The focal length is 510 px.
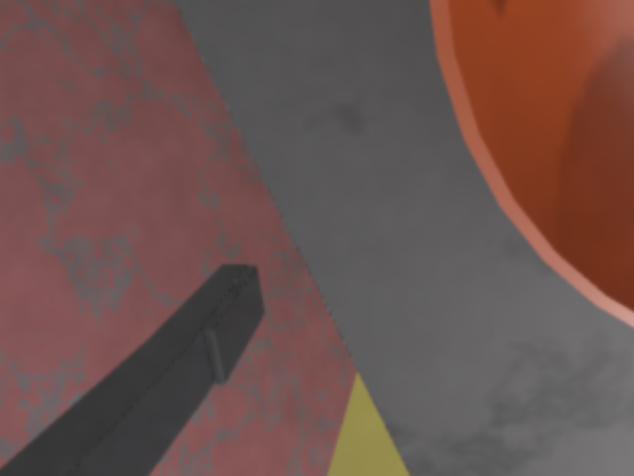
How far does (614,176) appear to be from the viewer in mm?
110

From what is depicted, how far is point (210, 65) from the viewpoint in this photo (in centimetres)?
15.4

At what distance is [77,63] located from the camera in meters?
0.612

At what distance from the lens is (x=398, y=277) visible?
0.568 ft

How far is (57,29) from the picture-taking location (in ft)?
1.963
